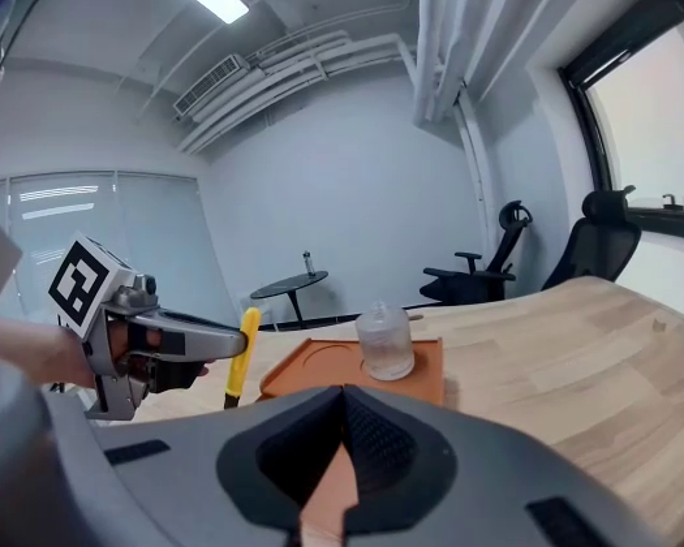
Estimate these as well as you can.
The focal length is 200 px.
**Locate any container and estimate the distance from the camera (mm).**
x=384, y=340, 213 mm

